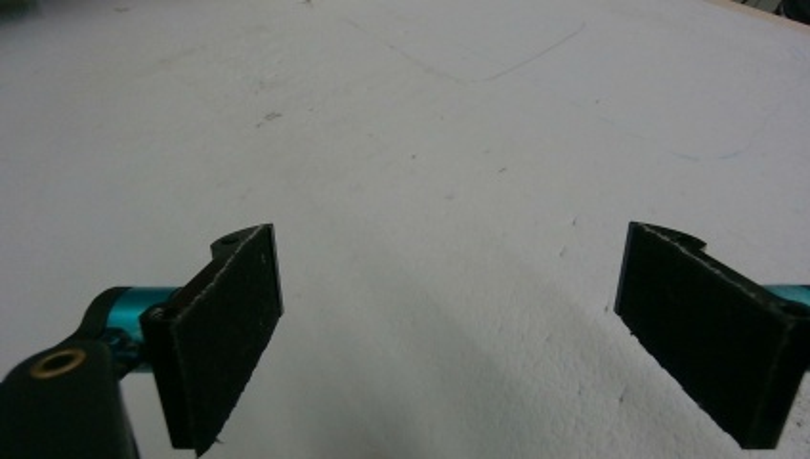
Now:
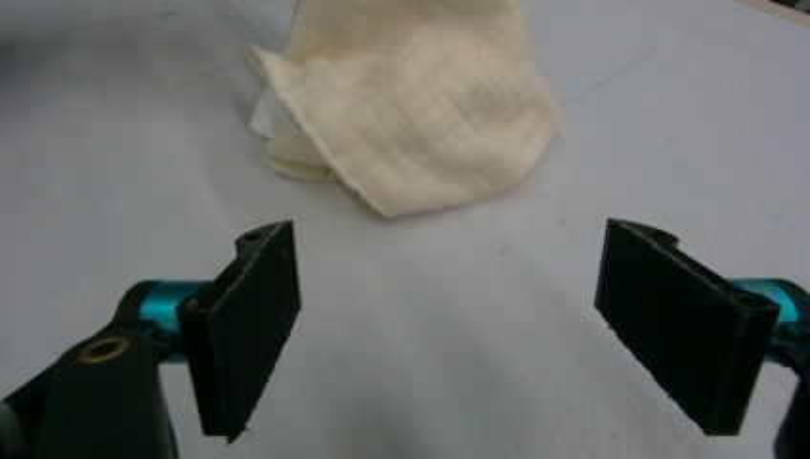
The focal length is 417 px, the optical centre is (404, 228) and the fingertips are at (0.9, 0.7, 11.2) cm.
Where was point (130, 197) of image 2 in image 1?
[97, 188]
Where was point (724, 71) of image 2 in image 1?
[655, 45]
